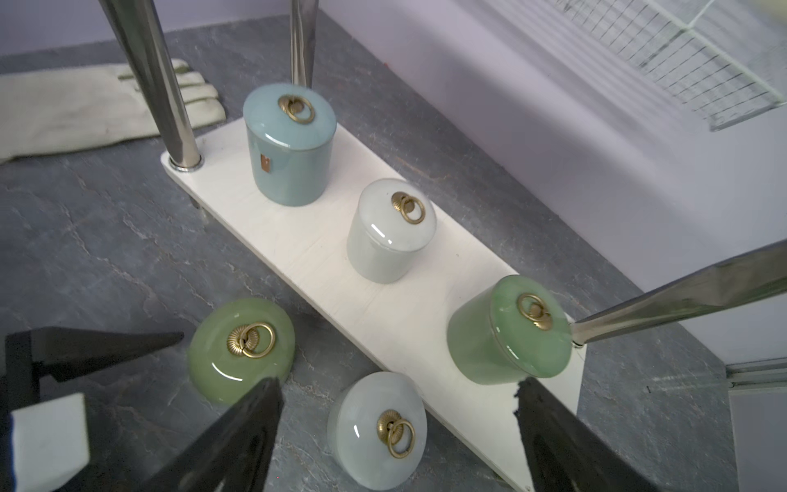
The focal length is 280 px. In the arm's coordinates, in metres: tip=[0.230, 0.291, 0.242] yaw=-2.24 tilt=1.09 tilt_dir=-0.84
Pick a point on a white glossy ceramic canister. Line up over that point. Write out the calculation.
White glossy ceramic canister: pixel (394, 221)
Going straight down, the gripper lands at: (334, 422)
Gap right in the picture ≈ 0.021 m
Gap up in the picture ≈ 0.133 m
Picture right, in the arm's axes = (cos(yaw), sin(yaw)) = (cos(-2.24), sin(-2.24)) = (-0.620, -0.784)
Picture up, in the arm's axes = (-sin(yaw), cos(yaw)) = (0.784, -0.620)
Move = gap right · picture right + gap up · picture up = 0.021 · (-0.620, -0.784) + 0.133 · (0.784, -0.620) = (0.091, -0.099) m
Target = tip + move = (0.230, 0.291) + (0.091, -0.099) = (0.321, 0.192) m
Length of the move = √(0.091² + (-0.099)²) = 0.134 m
Already lined up (within 0.02 m)? 0.134 ≥ 0.02, so no
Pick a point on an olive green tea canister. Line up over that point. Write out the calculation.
Olive green tea canister: pixel (509, 332)
Going straight down, the gripper lands at: (334, 422)
Gap right in the picture ≈ 0.119 m
Gap up in the picture ≈ 0.056 m
Picture right, in the arm's axes = (cos(yaw), sin(yaw)) = (cos(-2.24), sin(-2.24)) = (-0.620, -0.784)
Picture up, in the arm's axes = (-sin(yaw), cos(yaw)) = (0.784, -0.620)
Move = gap right · picture right + gap up · picture up = 0.119 · (-0.620, -0.784) + 0.056 · (0.784, -0.620) = (-0.030, -0.128) m
Target = tip + move = (0.230, 0.291) + (-0.030, -0.128) = (0.200, 0.163) m
Length of the move = √((-0.030)² + (-0.128)²) = 0.131 m
Already lined up (within 0.02 m)? 0.131 ≥ 0.02, so no
